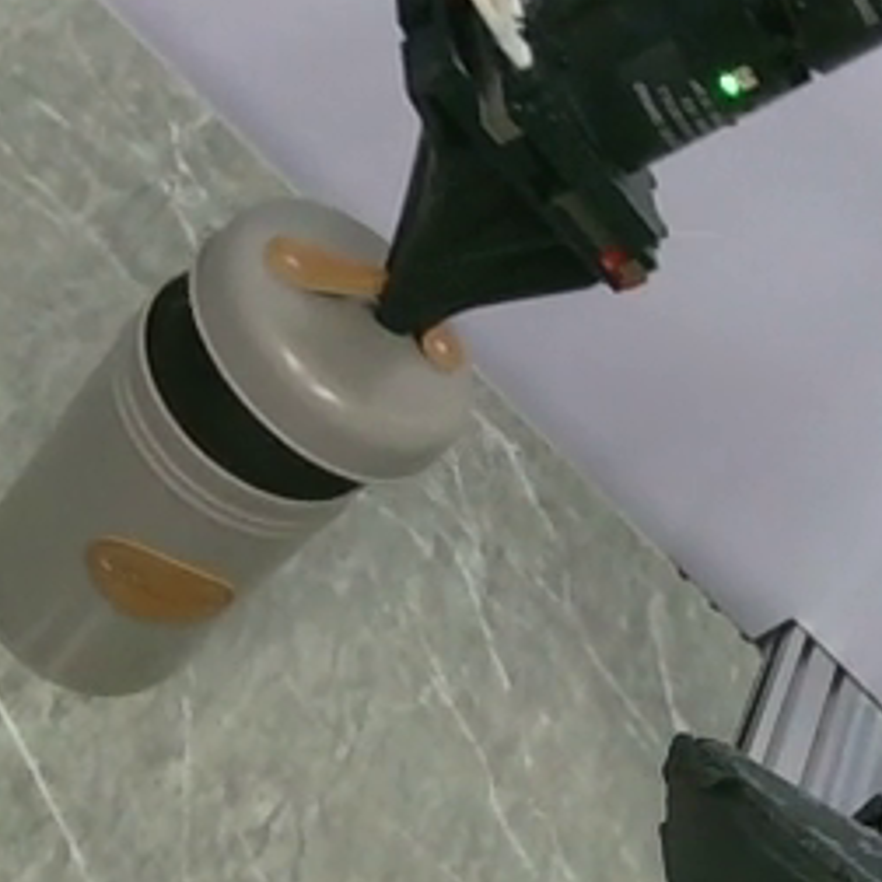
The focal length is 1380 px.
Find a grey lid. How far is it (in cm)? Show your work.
Location: (351, 397)
Edge pixels: (241, 214), (410, 471)
Size in the image = √((410 − 241)² + (471 − 214)²) = 308 px
Actual size ≈ 10.2 cm
Depth = focal length × actual size / size in the image = 1380 × 10.2 / 308 = 45.7 cm
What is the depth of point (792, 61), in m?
0.355
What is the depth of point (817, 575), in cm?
88.5
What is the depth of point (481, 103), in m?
0.359
